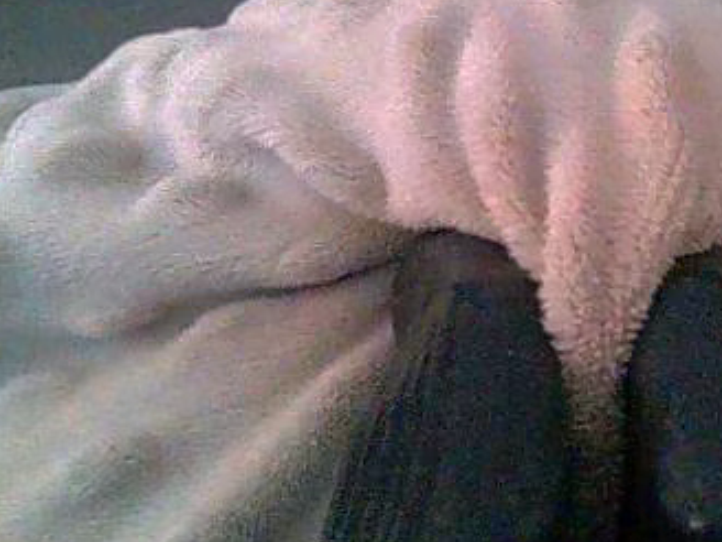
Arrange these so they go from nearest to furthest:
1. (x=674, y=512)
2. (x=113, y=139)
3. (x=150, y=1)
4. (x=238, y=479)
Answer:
(x=674, y=512) < (x=238, y=479) < (x=113, y=139) < (x=150, y=1)

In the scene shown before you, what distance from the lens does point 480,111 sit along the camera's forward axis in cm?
8.2

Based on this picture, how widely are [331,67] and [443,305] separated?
0.136ft

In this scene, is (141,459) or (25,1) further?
(25,1)

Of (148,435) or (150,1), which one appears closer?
(148,435)

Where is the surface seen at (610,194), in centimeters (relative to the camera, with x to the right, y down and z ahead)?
(2.1, -0.6, 7.3)

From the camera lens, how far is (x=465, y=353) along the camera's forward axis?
0.067 metres

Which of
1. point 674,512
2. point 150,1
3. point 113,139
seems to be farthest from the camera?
point 150,1

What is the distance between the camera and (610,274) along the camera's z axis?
70mm

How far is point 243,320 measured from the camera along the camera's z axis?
108 mm

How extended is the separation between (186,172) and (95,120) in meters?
0.024

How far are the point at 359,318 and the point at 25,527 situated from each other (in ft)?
0.136

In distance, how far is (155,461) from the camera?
0.102m

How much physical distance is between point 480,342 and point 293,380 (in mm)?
41

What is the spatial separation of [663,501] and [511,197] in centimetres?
2.9

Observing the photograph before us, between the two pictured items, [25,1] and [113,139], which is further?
[25,1]

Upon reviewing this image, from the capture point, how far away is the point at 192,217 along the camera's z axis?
107 millimetres

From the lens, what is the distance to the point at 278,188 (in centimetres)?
10.3

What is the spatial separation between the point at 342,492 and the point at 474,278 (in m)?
0.020

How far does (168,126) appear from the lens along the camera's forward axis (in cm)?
11.6

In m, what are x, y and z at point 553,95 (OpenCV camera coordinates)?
(0.018, -0.017, 0.082)

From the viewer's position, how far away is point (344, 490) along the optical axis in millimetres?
66

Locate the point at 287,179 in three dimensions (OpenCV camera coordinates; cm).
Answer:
(-0.8, -1.1, 10.3)
